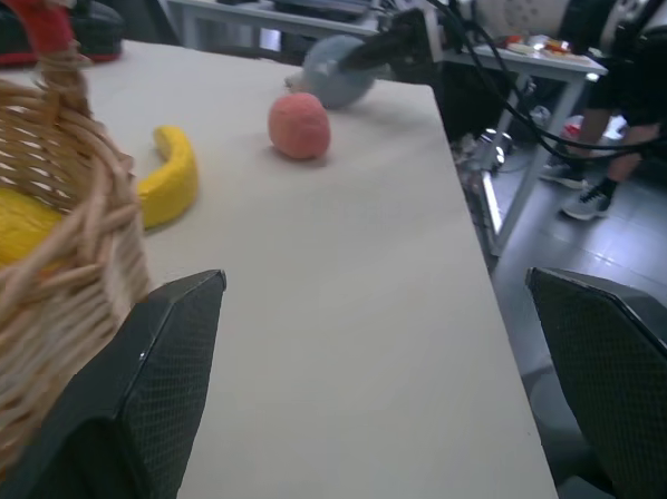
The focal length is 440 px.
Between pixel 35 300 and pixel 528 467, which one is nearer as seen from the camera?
pixel 35 300

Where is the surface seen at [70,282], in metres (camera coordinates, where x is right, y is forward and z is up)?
(-0.074, 0.122, -0.009)

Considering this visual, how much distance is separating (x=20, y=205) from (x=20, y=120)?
1.70 inches

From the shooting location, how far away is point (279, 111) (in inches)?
15.97

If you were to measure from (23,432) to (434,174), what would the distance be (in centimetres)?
39.9

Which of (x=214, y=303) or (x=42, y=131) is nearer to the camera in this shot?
(x=214, y=303)

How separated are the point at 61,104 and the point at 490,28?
449 millimetres

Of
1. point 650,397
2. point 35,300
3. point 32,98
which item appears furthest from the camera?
point 32,98

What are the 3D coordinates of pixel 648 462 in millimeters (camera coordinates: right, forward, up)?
(46, 64, -32)

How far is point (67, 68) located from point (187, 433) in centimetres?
15.1

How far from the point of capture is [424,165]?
0.463 metres

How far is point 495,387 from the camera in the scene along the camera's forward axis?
0.789 ft

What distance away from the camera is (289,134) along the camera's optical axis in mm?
407

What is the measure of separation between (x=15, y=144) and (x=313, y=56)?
400mm

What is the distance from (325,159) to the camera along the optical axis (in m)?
0.443

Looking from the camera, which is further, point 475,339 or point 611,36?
point 611,36

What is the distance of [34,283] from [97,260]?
0.91 inches

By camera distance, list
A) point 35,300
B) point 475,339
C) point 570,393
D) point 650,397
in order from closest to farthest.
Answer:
point 650,397, point 570,393, point 35,300, point 475,339

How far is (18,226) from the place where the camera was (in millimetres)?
211

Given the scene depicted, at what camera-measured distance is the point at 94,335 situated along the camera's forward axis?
0.471 feet

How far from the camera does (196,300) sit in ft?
0.278

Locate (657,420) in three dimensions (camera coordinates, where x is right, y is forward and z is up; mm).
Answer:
(47, 64, -25)

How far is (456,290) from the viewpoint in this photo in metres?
0.305
